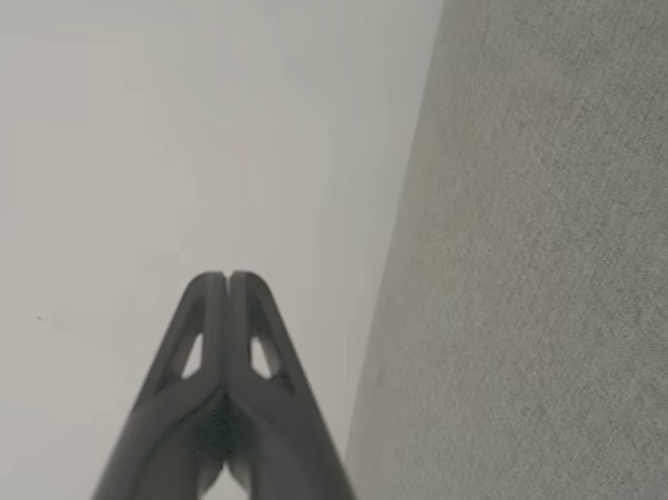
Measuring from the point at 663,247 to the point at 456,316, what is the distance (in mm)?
121

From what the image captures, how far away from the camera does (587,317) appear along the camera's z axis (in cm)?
20.6

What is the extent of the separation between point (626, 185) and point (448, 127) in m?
0.117

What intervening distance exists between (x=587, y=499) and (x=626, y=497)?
17 mm

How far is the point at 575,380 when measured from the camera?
214mm

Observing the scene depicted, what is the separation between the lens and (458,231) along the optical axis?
11.36 inches

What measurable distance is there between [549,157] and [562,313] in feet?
0.160

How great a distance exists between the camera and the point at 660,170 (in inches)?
6.99

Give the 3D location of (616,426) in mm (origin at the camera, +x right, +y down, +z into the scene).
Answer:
(76, 48, 198)

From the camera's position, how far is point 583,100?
0.671ft

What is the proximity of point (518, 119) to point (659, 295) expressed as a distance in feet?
0.272

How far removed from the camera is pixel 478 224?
27.1 centimetres

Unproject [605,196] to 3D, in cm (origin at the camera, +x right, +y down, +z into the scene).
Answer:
(7.4, -1.5, 19.7)

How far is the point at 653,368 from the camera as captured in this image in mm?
183

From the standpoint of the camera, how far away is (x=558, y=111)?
0.709 feet

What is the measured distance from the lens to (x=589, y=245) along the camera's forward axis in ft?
0.671

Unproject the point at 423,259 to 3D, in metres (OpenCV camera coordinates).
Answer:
(0.041, 0.004, 0.330)
